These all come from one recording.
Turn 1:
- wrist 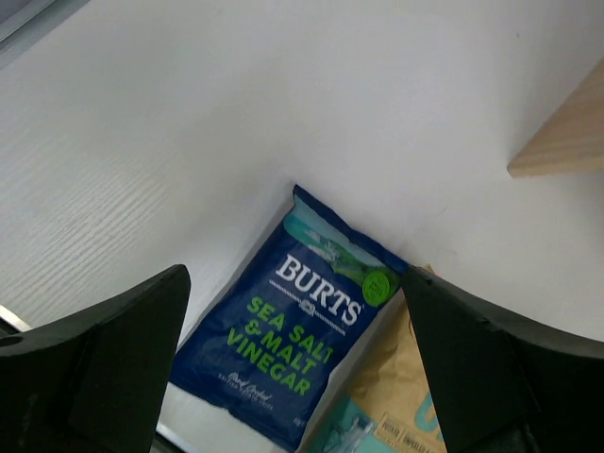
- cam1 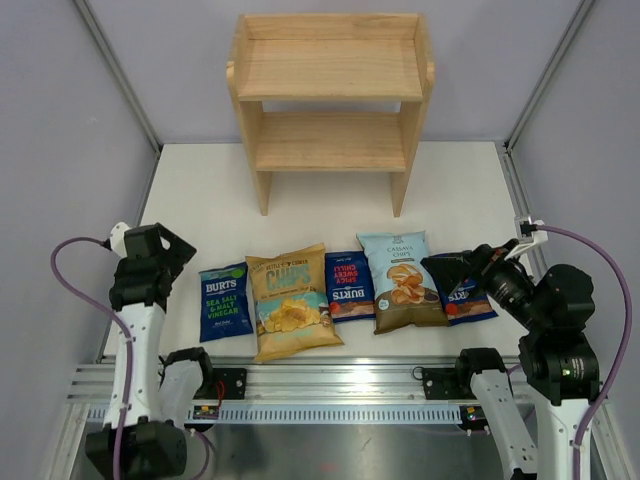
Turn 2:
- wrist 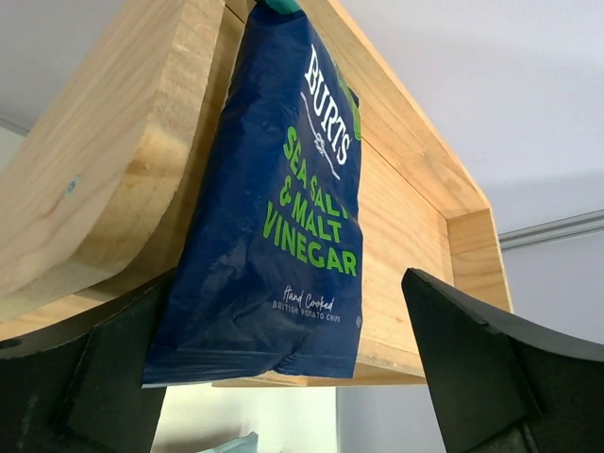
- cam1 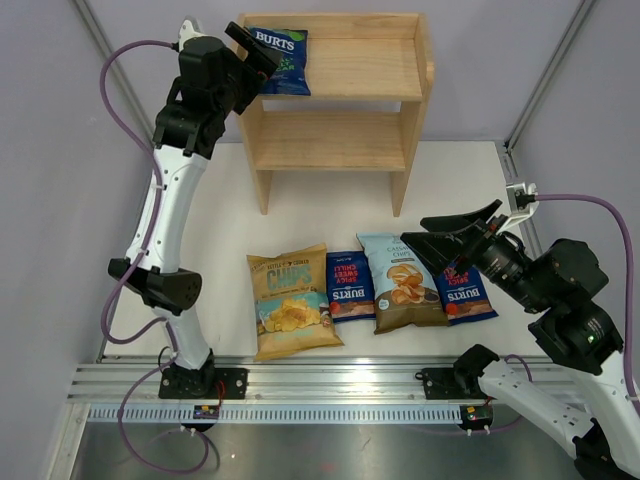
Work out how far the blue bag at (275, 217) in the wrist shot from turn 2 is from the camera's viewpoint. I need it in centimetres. 14.1
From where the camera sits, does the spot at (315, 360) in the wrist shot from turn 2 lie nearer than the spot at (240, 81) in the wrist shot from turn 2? Nope
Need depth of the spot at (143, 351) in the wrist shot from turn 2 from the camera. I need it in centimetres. 10.5
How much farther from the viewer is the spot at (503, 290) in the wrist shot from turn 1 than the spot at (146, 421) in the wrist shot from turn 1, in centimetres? 29.0
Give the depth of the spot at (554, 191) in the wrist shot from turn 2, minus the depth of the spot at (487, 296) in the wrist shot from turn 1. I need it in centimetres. 24.2
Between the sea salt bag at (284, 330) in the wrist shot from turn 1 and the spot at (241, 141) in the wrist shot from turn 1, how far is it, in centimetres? 16.1
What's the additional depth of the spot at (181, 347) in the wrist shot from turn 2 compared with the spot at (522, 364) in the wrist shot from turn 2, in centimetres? 3.4
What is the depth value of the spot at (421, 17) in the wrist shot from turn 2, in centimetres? 35.5
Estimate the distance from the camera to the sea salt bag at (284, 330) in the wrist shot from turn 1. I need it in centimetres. 29.9
